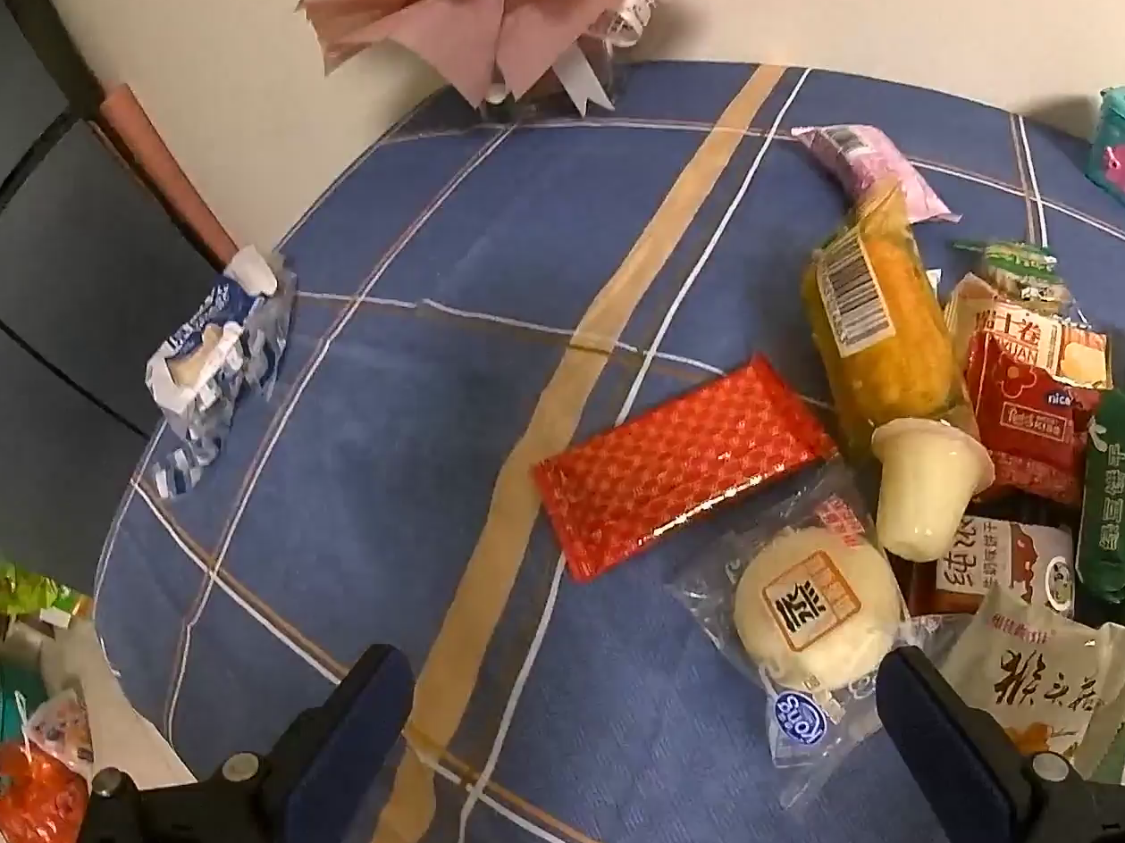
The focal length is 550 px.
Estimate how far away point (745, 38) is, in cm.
37.8
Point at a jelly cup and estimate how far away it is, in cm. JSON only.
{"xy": [934, 465], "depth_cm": 16.2}
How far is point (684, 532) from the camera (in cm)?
22.6
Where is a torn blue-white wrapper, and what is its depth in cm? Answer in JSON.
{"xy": [229, 348], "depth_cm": 28.5}
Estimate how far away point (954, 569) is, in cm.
17.6
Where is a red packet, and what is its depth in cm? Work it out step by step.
Position in the image: (710, 446)
Edges: (554, 526), (802, 401)
Size in the image = sqrt((802 - 554)**2 + (526 - 401)**2) = 278 px
True size ~ 12.0 cm
Depth = focal length * true size / size in the image = 550 * 12.0 / 278 = 23.7 cm
